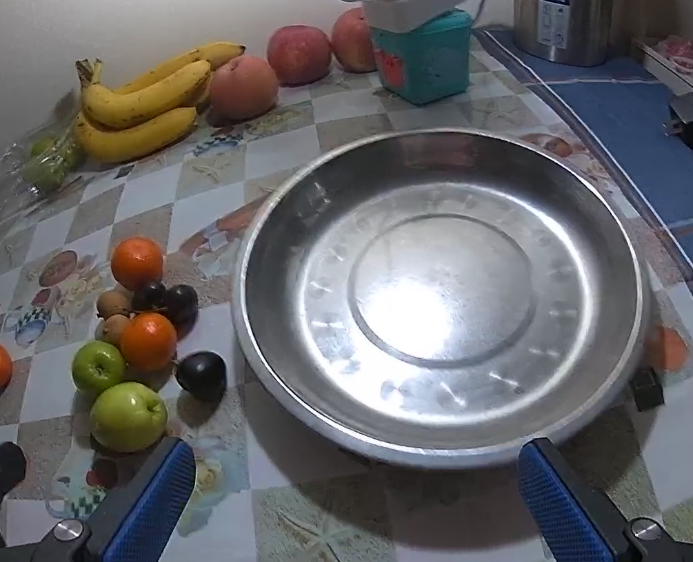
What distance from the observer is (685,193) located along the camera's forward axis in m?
0.264

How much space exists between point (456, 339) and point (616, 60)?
0.489m

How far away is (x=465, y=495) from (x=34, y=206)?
55.6cm

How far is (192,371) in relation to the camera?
21.8 centimetres

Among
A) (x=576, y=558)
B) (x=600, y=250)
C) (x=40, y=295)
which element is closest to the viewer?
(x=576, y=558)

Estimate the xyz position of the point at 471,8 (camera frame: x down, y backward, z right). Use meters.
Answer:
(-0.376, -0.471, 0.165)

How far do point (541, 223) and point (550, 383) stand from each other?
117 millimetres

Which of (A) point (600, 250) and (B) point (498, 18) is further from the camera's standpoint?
(B) point (498, 18)

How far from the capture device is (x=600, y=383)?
0.163m

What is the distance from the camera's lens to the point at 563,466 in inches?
3.40

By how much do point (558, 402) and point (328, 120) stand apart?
31.6 centimetres

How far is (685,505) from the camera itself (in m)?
0.139

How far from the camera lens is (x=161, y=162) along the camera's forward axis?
1.306 ft

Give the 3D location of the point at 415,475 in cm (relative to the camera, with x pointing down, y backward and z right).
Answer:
(9.2, -18.4, 3.3)

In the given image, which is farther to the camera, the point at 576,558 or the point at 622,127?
the point at 622,127

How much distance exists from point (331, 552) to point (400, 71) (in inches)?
14.98

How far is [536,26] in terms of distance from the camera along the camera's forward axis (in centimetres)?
40.6

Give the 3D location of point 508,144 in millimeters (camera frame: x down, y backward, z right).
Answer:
(-99, -273, 113)

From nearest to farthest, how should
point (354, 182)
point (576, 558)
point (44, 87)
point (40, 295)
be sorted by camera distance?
point (576, 558), point (354, 182), point (40, 295), point (44, 87)

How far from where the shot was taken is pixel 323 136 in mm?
366

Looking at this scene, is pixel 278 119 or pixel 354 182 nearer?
pixel 354 182

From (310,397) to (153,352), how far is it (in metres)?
0.104

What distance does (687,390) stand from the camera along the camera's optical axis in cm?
17.5
